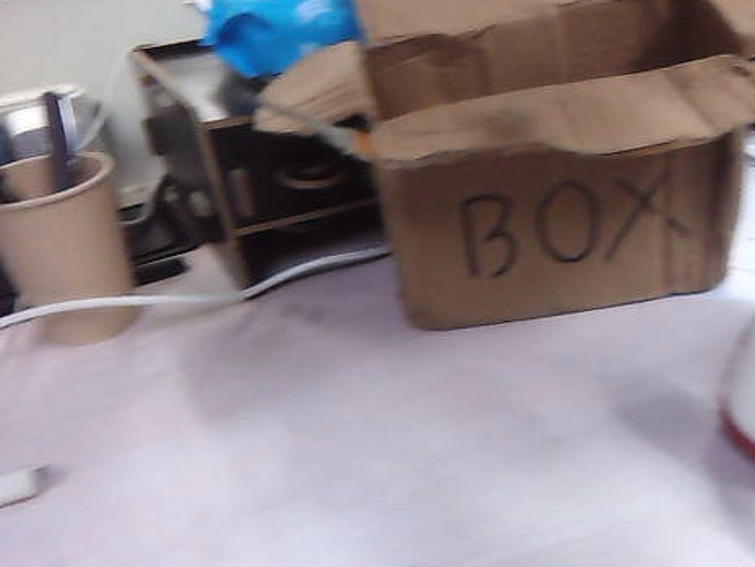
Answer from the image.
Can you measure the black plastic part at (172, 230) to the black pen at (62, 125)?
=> 135 mm
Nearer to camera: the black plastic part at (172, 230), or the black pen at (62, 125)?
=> the black pen
